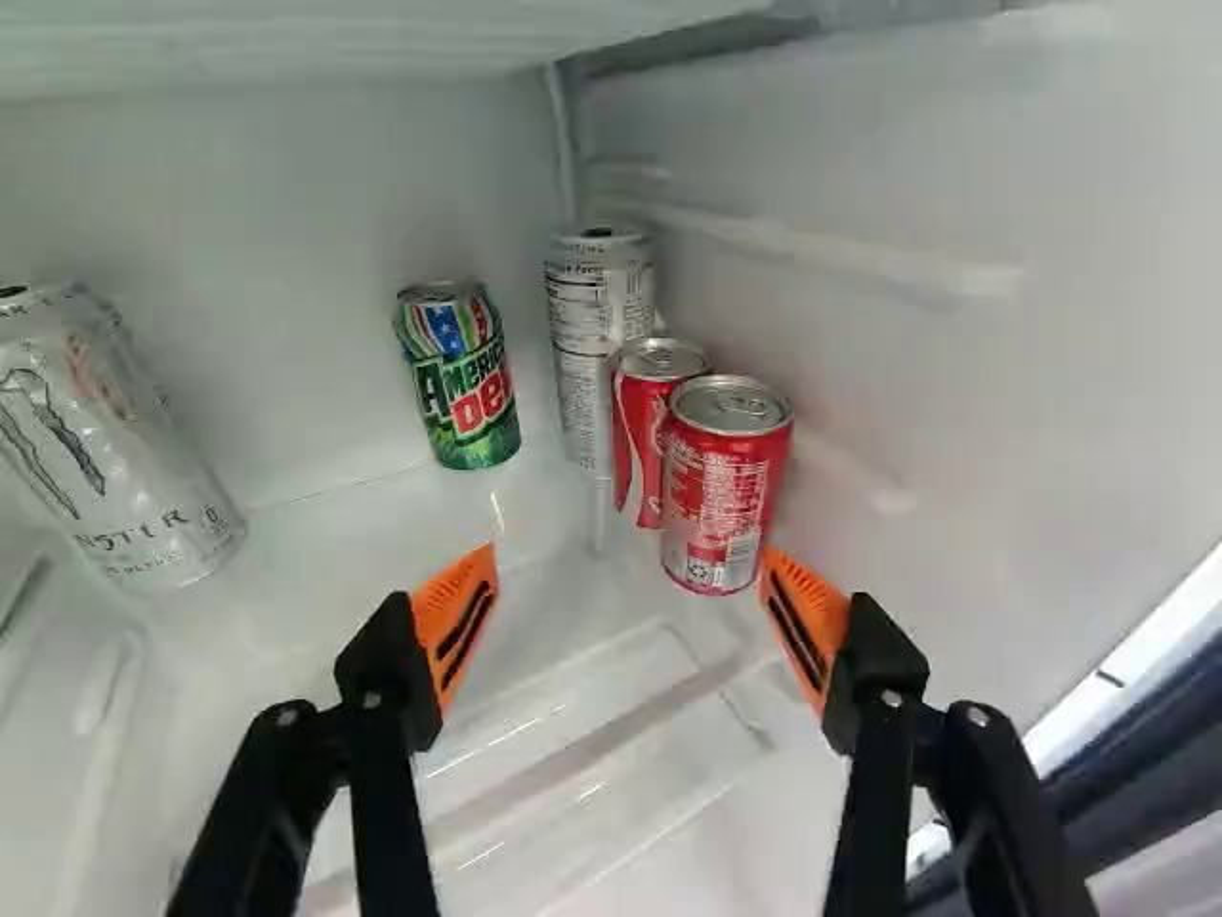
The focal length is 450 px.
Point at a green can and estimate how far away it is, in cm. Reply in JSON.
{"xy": [461, 381], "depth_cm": 28.7}
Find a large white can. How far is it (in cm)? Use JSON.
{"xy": [121, 449], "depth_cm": 20.3}
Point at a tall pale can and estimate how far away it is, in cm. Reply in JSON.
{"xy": [587, 318], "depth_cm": 25.4}
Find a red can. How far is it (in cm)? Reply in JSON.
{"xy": [724, 490], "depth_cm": 19.8}
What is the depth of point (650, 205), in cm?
26.2
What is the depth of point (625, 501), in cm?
28.2
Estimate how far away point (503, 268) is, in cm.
31.7
